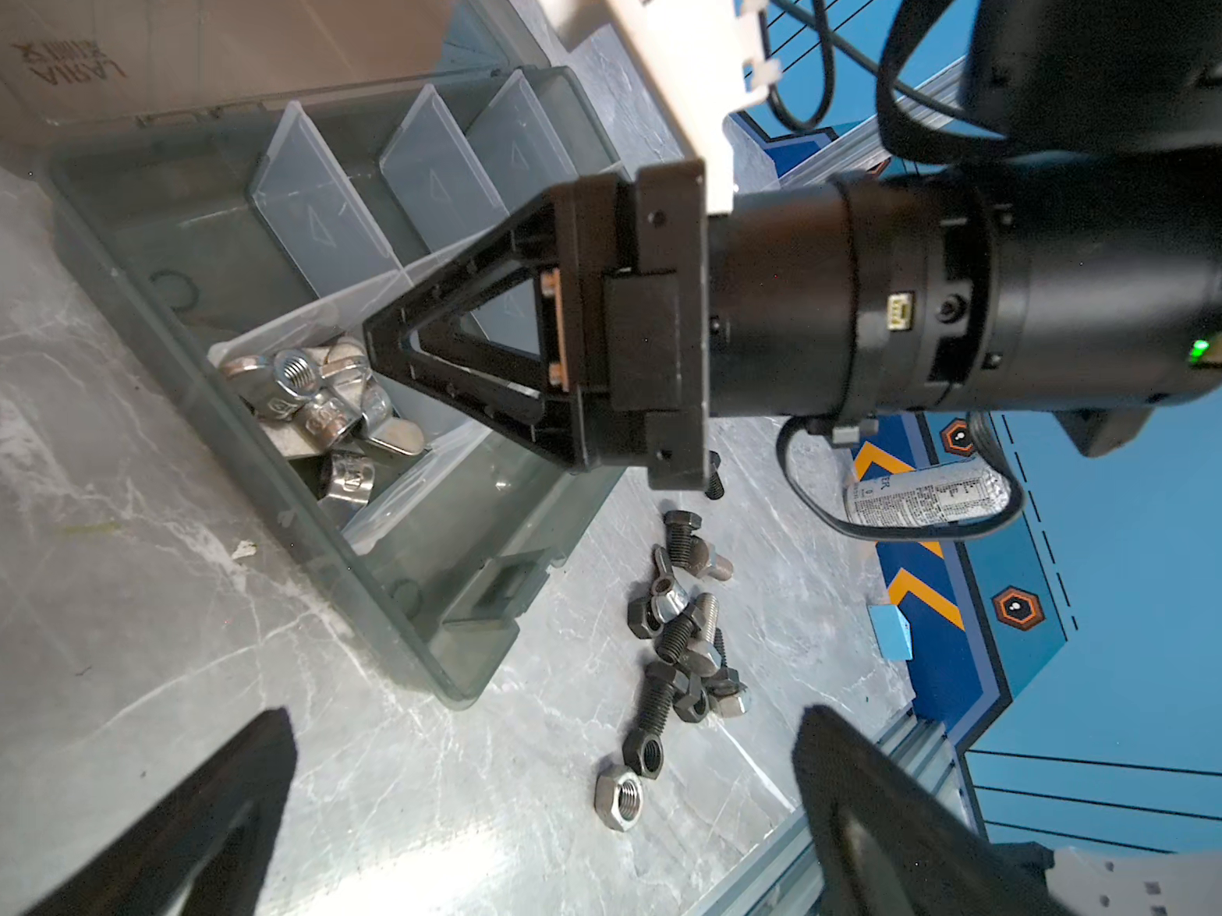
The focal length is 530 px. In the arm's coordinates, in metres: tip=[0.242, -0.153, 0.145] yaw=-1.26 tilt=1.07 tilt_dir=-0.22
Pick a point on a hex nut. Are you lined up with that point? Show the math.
Hex nut: pixel (621, 800)
Spot straight below the gripper: (285, 711)
Error right in the picture ~ 0.171 m
Error up in the picture ~ -0.047 m
Picture right, in the arm's axes = (cos(yaw), sin(yaw)) = (cos(-1.26), sin(-1.26)) = (0.306, -0.952)
Picture up, in the arm's axes = (-sin(yaw), cos(yaw)) = (0.952, 0.306)
Move = error right * picture right + error up * picture up = 0.171 * (0.306, -0.952) + (-0.047) * (0.952, 0.306) = (0.008, -0.177) m
Goal = tip + move = (0.242, -0.153) + (0.008, -0.177) = (0.250, -0.330) m
Length of the move = sqrt(0.008**2 + (-0.177)**2) = 0.177 m
Lined up (within 0.02 m)? 0.177 >= 0.02, so no
